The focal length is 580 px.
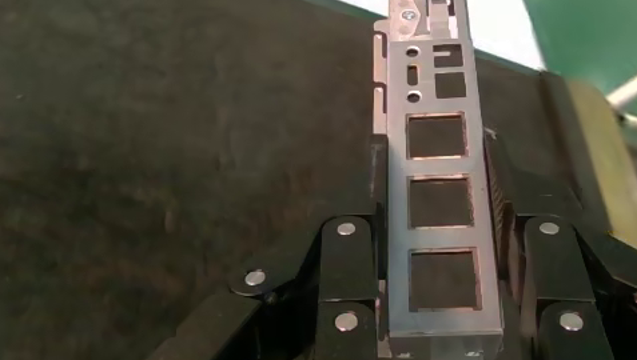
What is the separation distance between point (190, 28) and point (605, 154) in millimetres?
239

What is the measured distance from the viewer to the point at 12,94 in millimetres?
199

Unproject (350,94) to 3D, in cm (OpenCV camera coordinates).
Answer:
(1.5, -3.9, 26.2)

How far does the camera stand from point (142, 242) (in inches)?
7.87

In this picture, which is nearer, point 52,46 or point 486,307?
point 486,307

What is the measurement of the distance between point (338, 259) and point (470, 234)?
4.5 centimetres

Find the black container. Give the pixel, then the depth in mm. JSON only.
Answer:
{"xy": [74, 132], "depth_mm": 203}

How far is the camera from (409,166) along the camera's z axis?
15.4 cm

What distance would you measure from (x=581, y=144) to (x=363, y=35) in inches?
5.59

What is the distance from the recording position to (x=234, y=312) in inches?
4.04

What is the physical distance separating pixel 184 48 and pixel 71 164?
64 millimetres

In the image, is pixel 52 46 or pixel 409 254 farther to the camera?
pixel 52 46

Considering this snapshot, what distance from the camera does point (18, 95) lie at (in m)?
0.200

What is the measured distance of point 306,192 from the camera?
0.771ft

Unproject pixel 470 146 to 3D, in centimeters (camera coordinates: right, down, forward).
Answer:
(4.2, -0.9, 15.5)

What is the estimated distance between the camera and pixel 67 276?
7.30 inches

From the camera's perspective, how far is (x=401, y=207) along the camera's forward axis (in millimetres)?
150

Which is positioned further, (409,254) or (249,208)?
(249,208)
